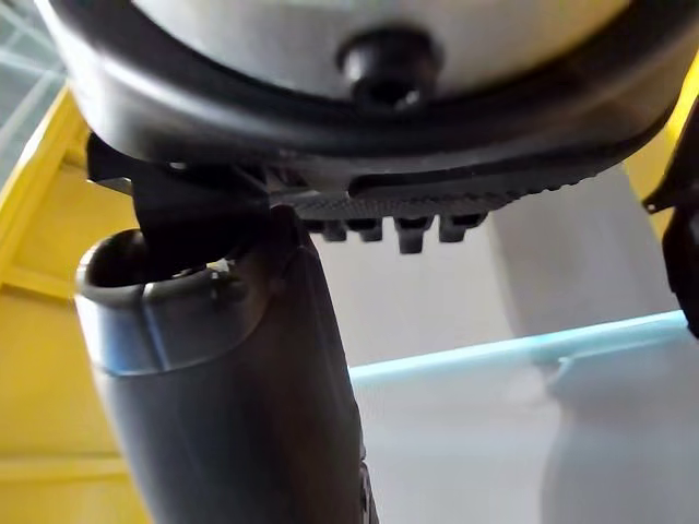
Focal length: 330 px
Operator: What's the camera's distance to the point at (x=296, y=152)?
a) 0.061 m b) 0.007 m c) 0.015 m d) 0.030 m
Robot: a) 0.061 m
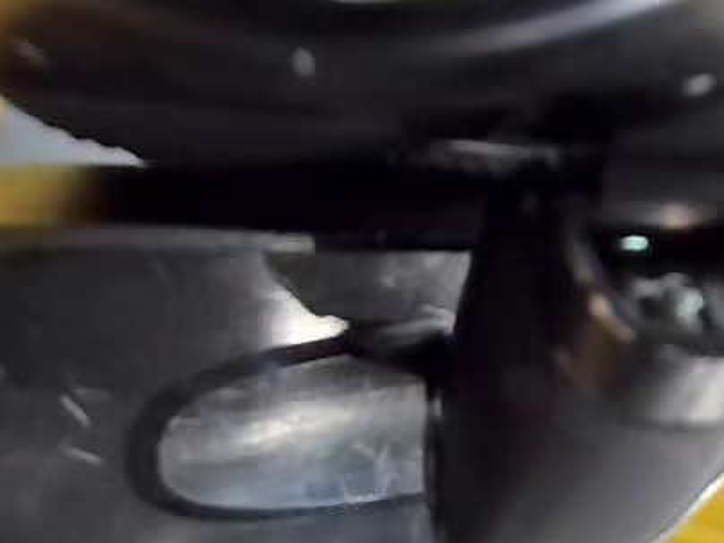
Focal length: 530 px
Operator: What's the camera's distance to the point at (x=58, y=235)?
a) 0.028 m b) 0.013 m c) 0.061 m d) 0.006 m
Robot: c) 0.061 m
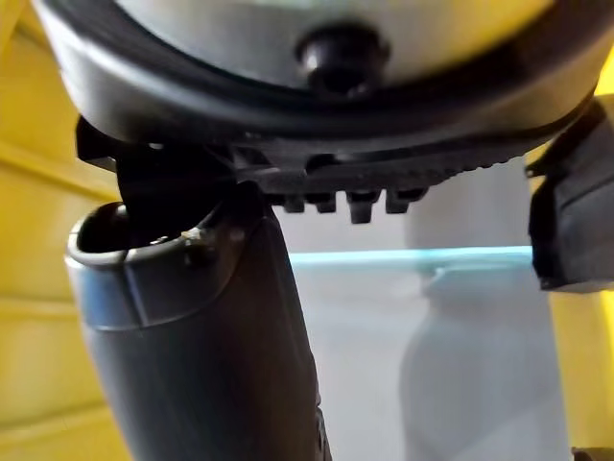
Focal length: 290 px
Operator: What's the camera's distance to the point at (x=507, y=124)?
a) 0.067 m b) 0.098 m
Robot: a) 0.067 m
